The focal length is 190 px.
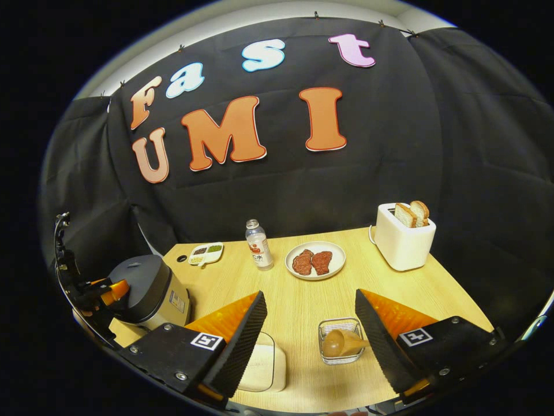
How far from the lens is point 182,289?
0.434 m

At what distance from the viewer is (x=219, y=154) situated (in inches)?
29.24

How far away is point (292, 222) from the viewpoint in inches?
33.12

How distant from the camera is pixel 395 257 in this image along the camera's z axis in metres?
0.433

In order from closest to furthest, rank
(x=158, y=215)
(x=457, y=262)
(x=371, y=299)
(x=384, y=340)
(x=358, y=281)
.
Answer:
(x=384, y=340)
(x=371, y=299)
(x=358, y=281)
(x=457, y=262)
(x=158, y=215)

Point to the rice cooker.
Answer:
[146,289]

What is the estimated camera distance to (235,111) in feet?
2.172

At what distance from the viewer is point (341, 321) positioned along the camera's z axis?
333 millimetres

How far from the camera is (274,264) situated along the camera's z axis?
0.642m

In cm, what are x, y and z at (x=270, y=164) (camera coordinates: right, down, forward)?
(-3.1, -20.2, 75.2)

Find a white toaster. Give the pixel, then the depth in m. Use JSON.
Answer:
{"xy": [404, 240], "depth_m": 0.396}

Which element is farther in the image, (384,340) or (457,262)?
(457,262)

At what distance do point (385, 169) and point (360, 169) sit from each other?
0.398ft

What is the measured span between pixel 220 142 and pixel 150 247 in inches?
38.23

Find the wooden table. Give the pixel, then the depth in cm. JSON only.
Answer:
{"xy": [397, 289], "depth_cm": 37.4}

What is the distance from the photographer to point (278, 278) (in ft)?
1.824

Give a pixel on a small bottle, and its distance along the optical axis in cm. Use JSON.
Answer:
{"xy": [258, 245], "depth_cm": 57.6}

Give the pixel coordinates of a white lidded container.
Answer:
(265, 370)

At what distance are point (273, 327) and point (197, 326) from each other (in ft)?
1.223

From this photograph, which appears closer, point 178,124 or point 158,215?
point 178,124

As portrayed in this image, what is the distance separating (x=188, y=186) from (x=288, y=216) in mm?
516

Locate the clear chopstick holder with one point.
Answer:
[341,341]

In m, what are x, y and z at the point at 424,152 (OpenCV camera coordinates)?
(0.665, -0.305, 0.616)
